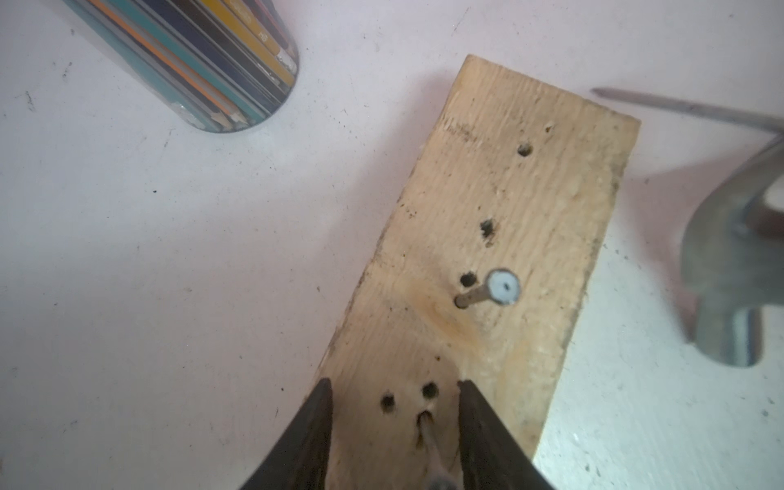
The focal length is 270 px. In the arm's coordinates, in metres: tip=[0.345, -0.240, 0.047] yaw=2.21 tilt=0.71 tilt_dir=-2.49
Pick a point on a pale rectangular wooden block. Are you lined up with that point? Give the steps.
Pale rectangular wooden block: pixel (404, 342)
Going straight down, the gripper lands at: (393, 393)
Gap right in the image ≈ 0.005 m
Gap up in the image ≈ 0.016 m
Image right, in the arm's axes = (cos(yaw), sin(yaw)) = (cos(2.21), sin(2.21)) = (-0.597, 0.803)
Image up, in the arm's axes = (-sin(yaw), cos(yaw)) = (-0.803, -0.597)
Move = gap right · image right + gap up · image up = 0.005 · (-0.597, 0.803) + 0.016 · (-0.803, -0.597) = (-0.016, -0.006) m
New position = tip + move = (0.345, -0.240) + (-0.016, -0.006) = (0.329, -0.246) m
Distance to move = √((-0.016)² + (-0.006)²) = 0.017 m
Lined up (within 0.02 m)? 0.017 < 0.02, so yes
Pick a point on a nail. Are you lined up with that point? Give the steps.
Nail: pixel (499, 288)
Going straight down, the gripper lands at: (393, 393)
Gap right in the image ≈ 0.025 m
Gap up in the image ≈ 0.032 m
Image right, in the arm's axes = (cos(yaw), sin(yaw)) = (cos(2.21), sin(2.21)) = (-0.597, 0.803)
Image up, in the arm's axes = (-sin(yaw), cos(yaw)) = (-0.803, -0.597)
Move = gap right · image right + gap up · image up = 0.025 · (-0.597, 0.803) + 0.032 · (-0.803, -0.597) = (-0.041, 0.001) m
New position = tip + move = (0.345, -0.240) + (-0.041, 0.001) = (0.304, -0.239) m
Distance to move = √((-0.041)² + 0.001²) = 0.041 m
Lined up (within 0.02 m)? 0.041 ≥ 0.02, so no
